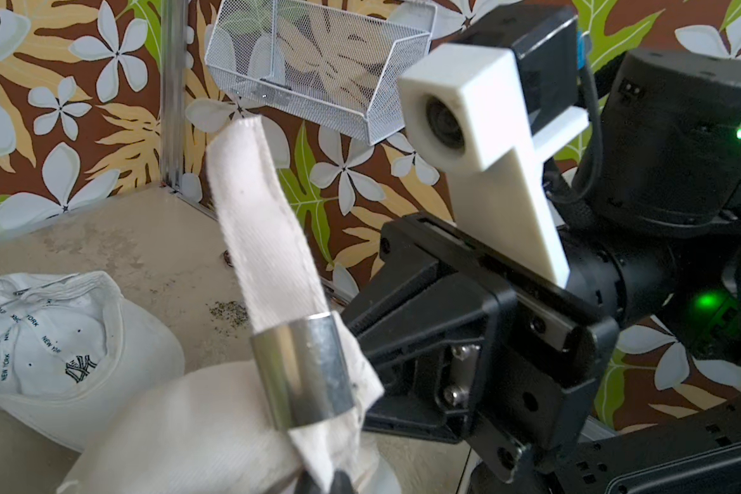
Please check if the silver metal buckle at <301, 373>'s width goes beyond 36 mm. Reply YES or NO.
NO.
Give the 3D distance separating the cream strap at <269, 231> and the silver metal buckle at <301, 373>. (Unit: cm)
2.8 cm.
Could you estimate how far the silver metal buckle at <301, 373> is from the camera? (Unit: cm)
8.7 cm.
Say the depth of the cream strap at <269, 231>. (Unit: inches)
3.5 in.
